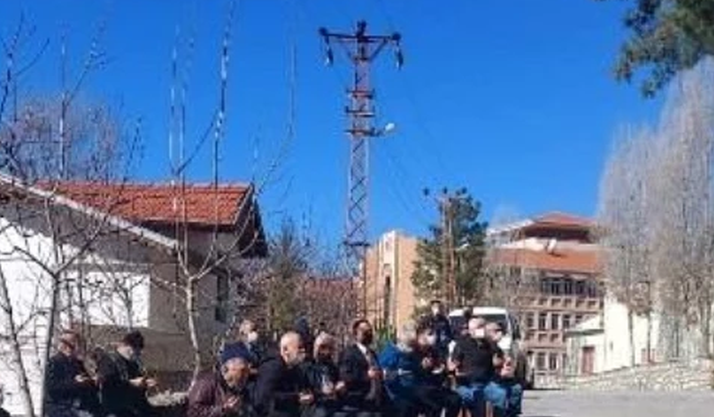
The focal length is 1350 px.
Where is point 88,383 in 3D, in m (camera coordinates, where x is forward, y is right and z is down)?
(13.03, -2.60, 1.69)

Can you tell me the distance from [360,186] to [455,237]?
2615 centimetres

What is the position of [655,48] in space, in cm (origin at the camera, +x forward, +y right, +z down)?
(2445, 534, -286)

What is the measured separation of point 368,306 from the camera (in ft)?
127

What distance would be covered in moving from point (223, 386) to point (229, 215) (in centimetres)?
1002

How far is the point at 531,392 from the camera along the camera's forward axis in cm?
3341

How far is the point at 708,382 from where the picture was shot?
37.4 metres

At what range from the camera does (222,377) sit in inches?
443

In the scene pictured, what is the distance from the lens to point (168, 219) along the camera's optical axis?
1854 centimetres

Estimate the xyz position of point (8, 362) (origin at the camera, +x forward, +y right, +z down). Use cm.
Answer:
(1890, -490, 217)

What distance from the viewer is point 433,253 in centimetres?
6479

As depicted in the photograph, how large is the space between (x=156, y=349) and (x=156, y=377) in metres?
4.60

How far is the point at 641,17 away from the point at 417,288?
42.3 meters

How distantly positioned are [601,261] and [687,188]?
9973 mm

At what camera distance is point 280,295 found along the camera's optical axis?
25.5 metres

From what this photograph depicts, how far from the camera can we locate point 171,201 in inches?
743

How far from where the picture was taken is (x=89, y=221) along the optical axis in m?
14.2
